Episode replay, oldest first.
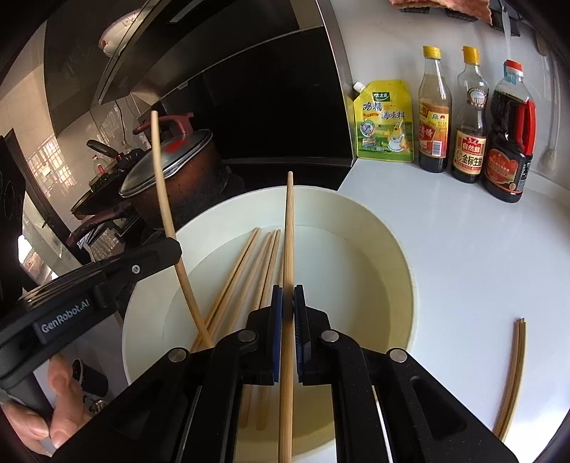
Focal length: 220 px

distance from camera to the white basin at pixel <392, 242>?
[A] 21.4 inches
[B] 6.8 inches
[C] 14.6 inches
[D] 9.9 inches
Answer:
B
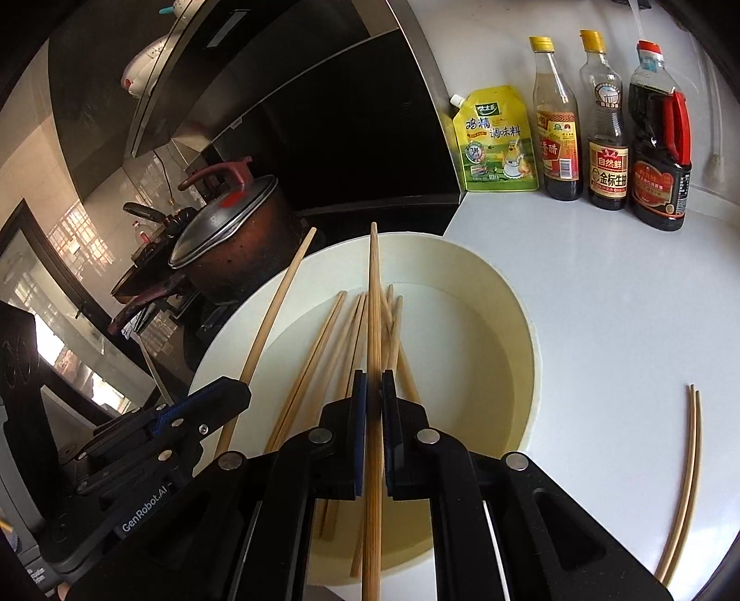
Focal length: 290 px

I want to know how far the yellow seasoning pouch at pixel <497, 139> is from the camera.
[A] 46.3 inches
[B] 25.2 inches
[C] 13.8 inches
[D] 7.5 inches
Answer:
C
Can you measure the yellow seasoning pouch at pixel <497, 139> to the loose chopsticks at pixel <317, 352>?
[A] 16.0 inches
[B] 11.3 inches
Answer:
A
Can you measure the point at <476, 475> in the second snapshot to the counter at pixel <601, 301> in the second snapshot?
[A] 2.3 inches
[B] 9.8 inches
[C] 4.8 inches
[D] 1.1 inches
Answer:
B
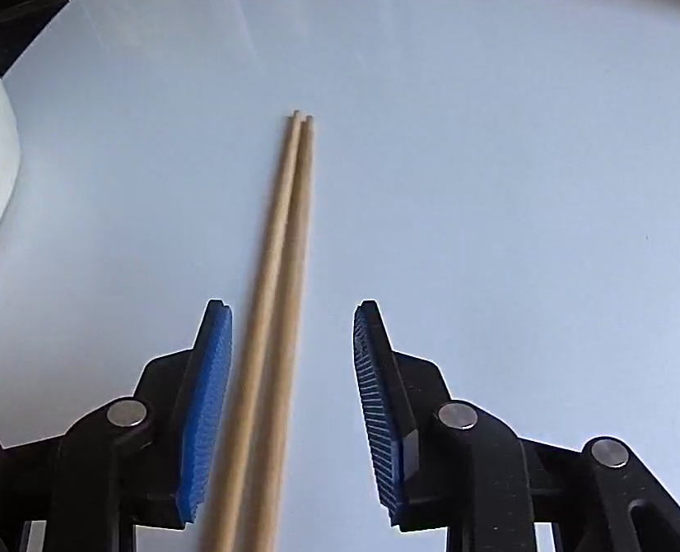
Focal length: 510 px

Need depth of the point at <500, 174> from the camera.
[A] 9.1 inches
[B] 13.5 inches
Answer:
A
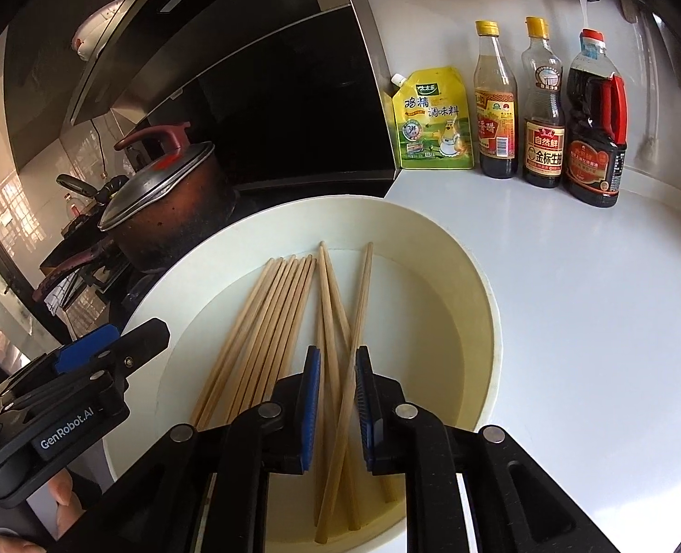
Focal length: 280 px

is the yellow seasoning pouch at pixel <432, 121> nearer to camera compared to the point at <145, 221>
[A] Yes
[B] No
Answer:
B
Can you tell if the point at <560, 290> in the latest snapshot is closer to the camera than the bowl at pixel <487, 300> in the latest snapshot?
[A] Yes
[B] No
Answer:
B
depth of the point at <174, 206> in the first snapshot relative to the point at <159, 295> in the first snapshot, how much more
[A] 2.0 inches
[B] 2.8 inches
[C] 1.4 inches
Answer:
A
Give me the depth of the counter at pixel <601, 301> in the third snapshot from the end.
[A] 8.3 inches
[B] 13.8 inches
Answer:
A
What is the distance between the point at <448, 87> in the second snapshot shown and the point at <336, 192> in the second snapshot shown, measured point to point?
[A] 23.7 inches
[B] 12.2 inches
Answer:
B
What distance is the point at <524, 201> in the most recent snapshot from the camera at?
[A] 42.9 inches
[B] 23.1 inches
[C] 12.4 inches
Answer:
C
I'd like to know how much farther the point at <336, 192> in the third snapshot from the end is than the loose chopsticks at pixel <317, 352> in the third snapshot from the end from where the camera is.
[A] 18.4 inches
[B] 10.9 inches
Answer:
B
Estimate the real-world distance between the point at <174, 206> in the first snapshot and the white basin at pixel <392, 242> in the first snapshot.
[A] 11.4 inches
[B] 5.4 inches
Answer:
A
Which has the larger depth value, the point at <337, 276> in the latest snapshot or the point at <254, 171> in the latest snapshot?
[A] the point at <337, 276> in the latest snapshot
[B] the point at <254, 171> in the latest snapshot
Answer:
B
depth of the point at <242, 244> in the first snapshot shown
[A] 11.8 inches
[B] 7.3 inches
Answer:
A
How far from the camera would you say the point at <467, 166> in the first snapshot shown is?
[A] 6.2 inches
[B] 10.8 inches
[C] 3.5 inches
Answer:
B
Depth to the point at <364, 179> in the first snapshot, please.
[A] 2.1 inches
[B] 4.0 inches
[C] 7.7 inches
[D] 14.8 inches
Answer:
D
